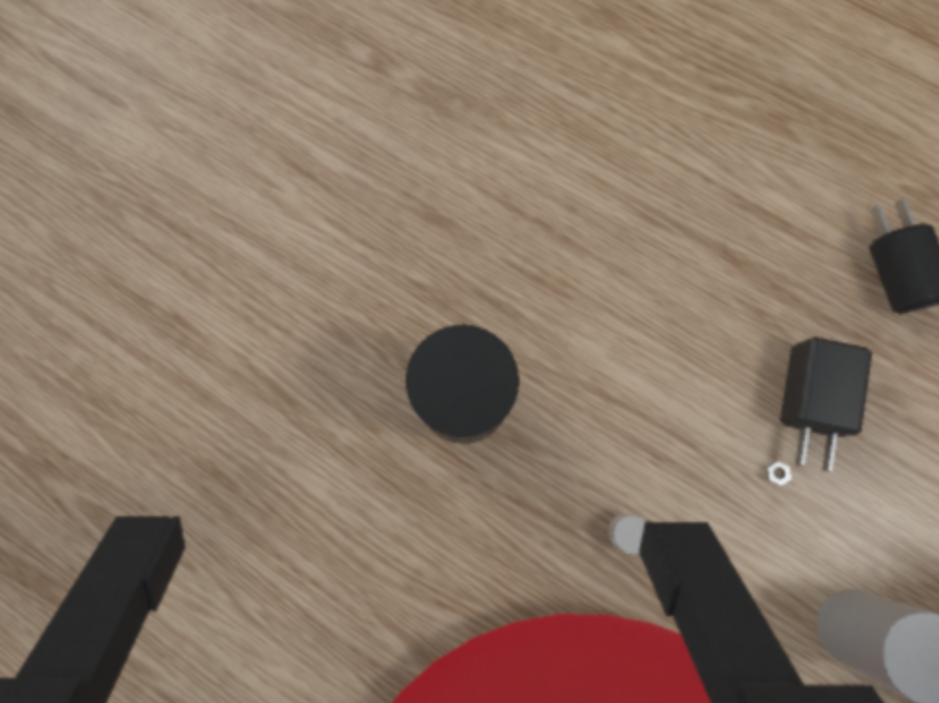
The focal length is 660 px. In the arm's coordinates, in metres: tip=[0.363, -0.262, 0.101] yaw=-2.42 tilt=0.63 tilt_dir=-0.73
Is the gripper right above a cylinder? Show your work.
Cylinder: pixel (461, 383)
Going straight down, the gripper lands at: (443, 497)
Gap right in the image: about 0.010 m
Gap up in the image: about 0.050 m
Image right, in the arm's axes = (cos(yaw), sin(yaw)) = (cos(-2.42), sin(-2.42)) = (-0.751, -0.661)
Image up, in the arm's axes = (-sin(yaw), cos(yaw)) = (0.661, -0.751)
Move = gap right * image right + gap up * image up = 0.010 * (-0.751, -0.661) + 0.050 * (0.661, -0.751) = (0.026, -0.044) m
Goal = tip + move = (0.363, -0.262) + (0.026, -0.044) = (0.389, -0.306) m
Length of the move = sqrt(0.026^2 + (-0.044)^2) = 0.051 m
Lined up (within 0.02 m)? 0.051 >= 0.02, so no
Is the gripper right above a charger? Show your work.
Charger: pixel (825, 392)
Going straight down, the gripper lands at: (443, 497)
Gap right in the image: about 0.182 m
Gap up in the image: about 0.053 m
Image right, in the arm's axes = (cos(yaw), sin(yaw)) = (cos(-2.42), sin(-2.42)) = (-0.751, -0.661)
Image up, in the arm's axes = (-sin(yaw), cos(yaw)) = (0.661, -0.751)
Move = gap right * image right + gap up * image up = 0.182 * (-0.751, -0.661) + 0.053 * (0.661, -0.751) = (-0.102, -0.160) m
Goal = tip + move = (0.363, -0.262) + (-0.102, -0.160) = (0.261, -0.422) m
Length of the move = sqrt((-0.102)^2 + (-0.160)^2) = 0.190 m
Lined up (within 0.02 m)? 0.190 >= 0.02, so no
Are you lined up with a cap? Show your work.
Cap: pixel (626, 532)
Going straight down, the gripper lands at: (443, 497)
Gap right in the image: about 0.089 m
Gap up in the image: about -0.014 m
Image right, in the arm's axes = (cos(yaw), sin(yaw)) = (cos(-2.42), sin(-2.42)) = (-0.751, -0.661)
Image up, in the arm's axes = (-sin(yaw), cos(yaw)) = (0.661, -0.751)
Move = gap right * image right + gap up * image up = 0.089 * (-0.751, -0.661) + (-0.014) * (0.661, -0.751) = (-0.076, -0.048) m
Goal = tip + move = (0.363, -0.262) + (-0.076, -0.048) = (0.287, -0.310) m
Length of the move = sqrt((-0.076)^2 + (-0.048)^2) = 0.090 m
Lined up (within 0.02 m)? 0.090 >= 0.02, so no
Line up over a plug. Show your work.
Plug: pixel (910, 262)
Going straight down, the gripper lands at: (443, 497)
Gap right in the image: about 0.227 m
Gap up in the image: about 0.117 m
Image right, in the arm's axes = (cos(yaw), sin(yaw)) = (cos(-2.42), sin(-2.42)) = (-0.751, -0.661)
Image up, in the arm's axes = (-sin(yaw), cos(yaw)) = (0.661, -0.751)
Move = gap right * image right + gap up * image up = 0.227 * (-0.751, -0.661) + 0.117 * (0.661, -0.751) = (-0.093, -0.238) m
Goal = tip + move = (0.363, -0.262) + (-0.093, -0.238) = (0.270, -0.500) m
Length of the move = sqrt((-0.093)^2 + (-0.238)^2) = 0.256 m
Lined up to begin with (within 0.02 m)? 0.256 >= 0.02, so no
